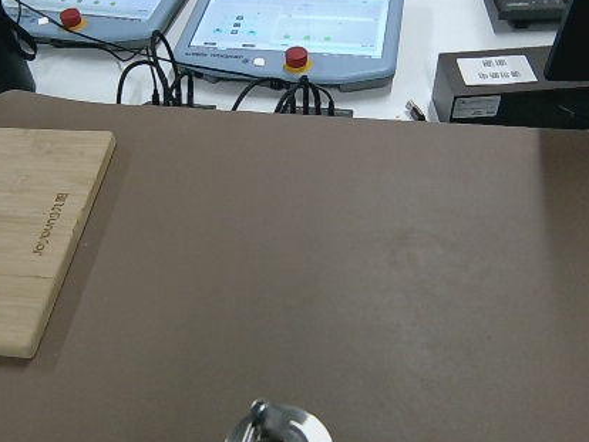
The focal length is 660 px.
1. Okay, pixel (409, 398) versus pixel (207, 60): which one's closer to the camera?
Pixel (409, 398).
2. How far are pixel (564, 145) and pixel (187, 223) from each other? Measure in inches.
About 14.2in.
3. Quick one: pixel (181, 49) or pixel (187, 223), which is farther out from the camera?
Pixel (181, 49).
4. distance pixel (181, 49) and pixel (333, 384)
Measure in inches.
About 21.6in.
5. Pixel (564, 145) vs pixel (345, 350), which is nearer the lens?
Pixel (345, 350).
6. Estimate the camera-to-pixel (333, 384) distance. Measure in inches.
About 19.2in.
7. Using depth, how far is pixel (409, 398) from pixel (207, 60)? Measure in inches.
About 21.2in.
